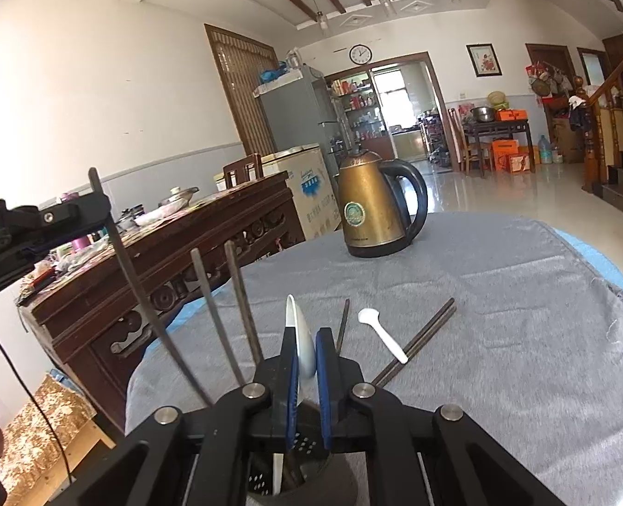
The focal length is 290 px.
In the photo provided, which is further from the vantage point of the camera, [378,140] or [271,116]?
[378,140]

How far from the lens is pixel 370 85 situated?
4.107 m

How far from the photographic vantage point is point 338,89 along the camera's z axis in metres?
4.283

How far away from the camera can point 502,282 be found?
0.372 metres

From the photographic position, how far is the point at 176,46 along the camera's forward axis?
71.00 inches

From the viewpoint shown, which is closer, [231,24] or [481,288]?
[481,288]

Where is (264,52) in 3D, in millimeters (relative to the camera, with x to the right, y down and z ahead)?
(-637, -2861, 3260)

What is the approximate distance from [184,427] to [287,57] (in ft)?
11.403

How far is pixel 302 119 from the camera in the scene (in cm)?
291.0

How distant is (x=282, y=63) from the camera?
2.949 meters

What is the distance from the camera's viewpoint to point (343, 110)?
13.848 ft

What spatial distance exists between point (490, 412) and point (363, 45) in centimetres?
506.3

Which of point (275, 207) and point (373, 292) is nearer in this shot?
point (373, 292)

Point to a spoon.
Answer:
(301,335)

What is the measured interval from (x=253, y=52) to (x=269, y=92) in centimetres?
84.5

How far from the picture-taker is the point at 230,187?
1.736 metres

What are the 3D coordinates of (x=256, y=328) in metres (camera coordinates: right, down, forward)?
(-0.095, 0.130, 0.473)

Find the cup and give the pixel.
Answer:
(303, 490)

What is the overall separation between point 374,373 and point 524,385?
0.176 metres
